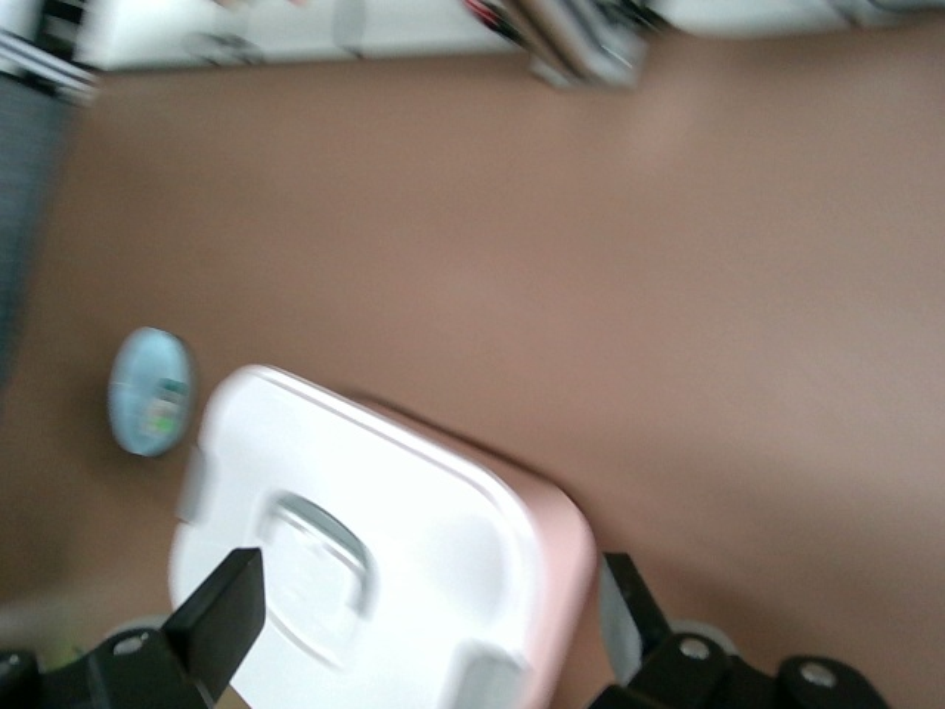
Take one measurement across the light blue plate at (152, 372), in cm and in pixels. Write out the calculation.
Real span ~ 18.6 cm
Opposite edges: (142, 455), (158, 329)
Apparent span = sqrt((158 - 142)**2 + (455 - 329)**2) = 127 px
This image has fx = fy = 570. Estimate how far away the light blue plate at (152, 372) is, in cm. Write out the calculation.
Depth = focal length * real span / apparent span = 570 * 18.6 / 127 = 83.5 cm
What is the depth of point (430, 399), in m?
0.554
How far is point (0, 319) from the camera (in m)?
1.242
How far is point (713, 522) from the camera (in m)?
0.399
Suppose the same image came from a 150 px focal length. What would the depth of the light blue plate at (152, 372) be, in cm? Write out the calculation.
Depth = focal length * real span / apparent span = 150 * 18.6 / 127 = 22.0 cm
